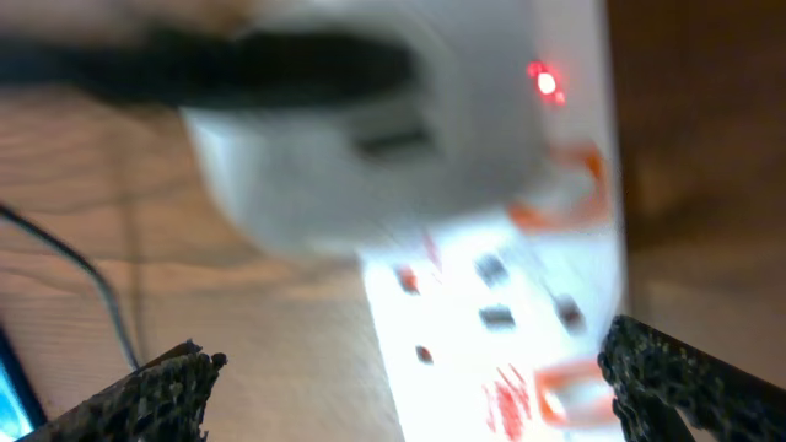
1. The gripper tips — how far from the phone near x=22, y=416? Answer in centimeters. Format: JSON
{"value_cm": 32.4}
